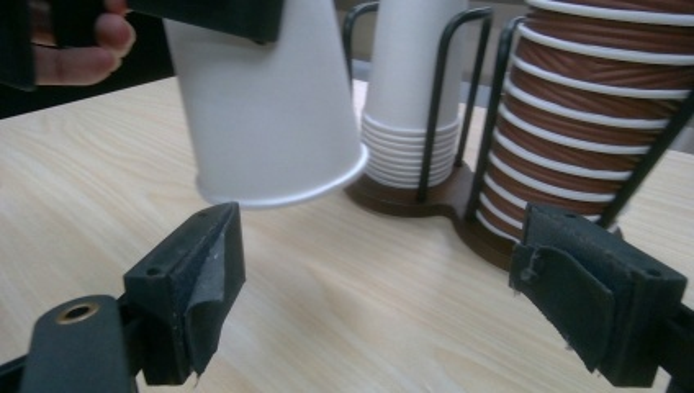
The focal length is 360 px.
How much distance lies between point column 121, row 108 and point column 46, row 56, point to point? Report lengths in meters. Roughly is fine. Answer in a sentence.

My estimate is 0.36 m.

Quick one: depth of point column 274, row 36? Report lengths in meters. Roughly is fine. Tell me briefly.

Somewhere near 0.10 m.

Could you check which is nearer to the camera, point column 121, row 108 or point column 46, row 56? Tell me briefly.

Point column 46, row 56.

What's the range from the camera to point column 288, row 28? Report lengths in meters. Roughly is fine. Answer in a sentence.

The depth is 0.11 m.

